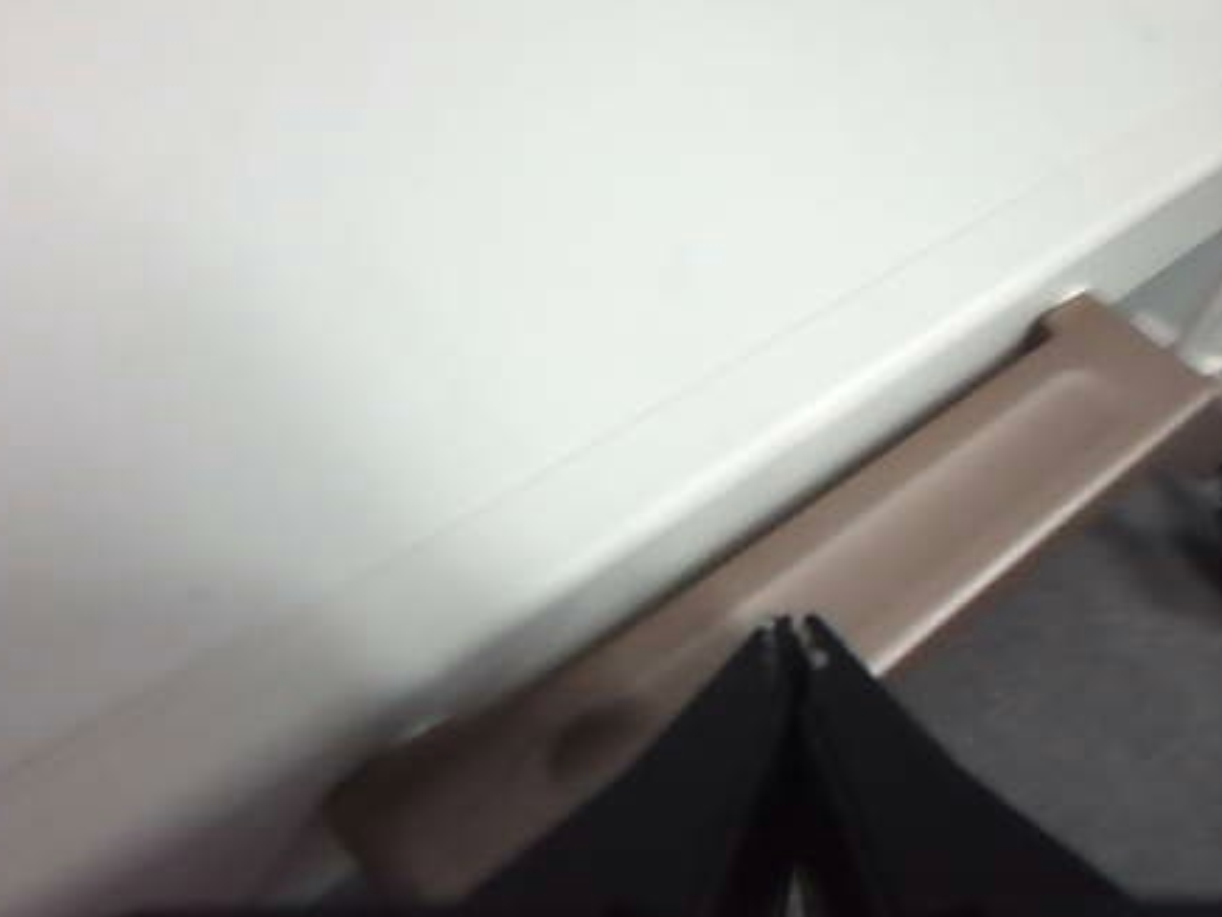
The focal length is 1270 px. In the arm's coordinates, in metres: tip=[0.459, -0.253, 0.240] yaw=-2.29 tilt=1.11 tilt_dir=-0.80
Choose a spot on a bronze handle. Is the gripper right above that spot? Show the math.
Bronze handle: pixel (996, 489)
Going straight down, the gripper lands at: (779, 776)
Gap right in the picture: about 0.033 m
Gap up in the picture: about 0.052 m
Picture right, in the arm's axes = (cos(yaw), sin(yaw)) = (cos(-2.29), sin(-2.29)) = (-0.659, -0.752)
Picture up, in the arm's axes = (-sin(yaw), cos(yaw)) = (0.752, -0.659)
Move = gap right * picture right + gap up * picture up = 0.033 * (-0.659, -0.752) + 0.052 * (0.752, -0.659) = (0.017, -0.059) m
Goal = tip + move = (0.459, -0.253) + (0.017, -0.059) = (0.476, -0.312) m
Distance to move = sqrt(0.017^2 + (-0.059)^2) = 0.061 m
Lined up (within 0.02 m)? 0.061 >= 0.02, so no
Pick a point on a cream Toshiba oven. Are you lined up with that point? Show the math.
Cream Toshiba oven: pixel (438, 150)
Going straight down, the gripper lands at: (779, 776)
Gap right in the picture: about -0.050 m
Gap up in the picture: about 0.086 m
Picture right, in the arm's axes = (cos(yaw), sin(yaw)) = (cos(-2.29), sin(-2.29)) = (-0.659, -0.752)
Picture up, in the arm's axes = (-sin(yaw), cos(yaw)) = (0.752, -0.659)
Move = gap right * picture right + gap up * picture up = -0.050 * (-0.659, -0.752) + 0.086 * (0.752, -0.659) = (0.098, -0.019) m
Goal = tip + move = (0.459, -0.253) + (0.098, -0.019) = (0.557, -0.272) m
Distance to move = sqrt(0.098^2 + (-0.019)^2) = 0.100 m
Lined up (within 0.02 m)? 0.100 >= 0.02, so no
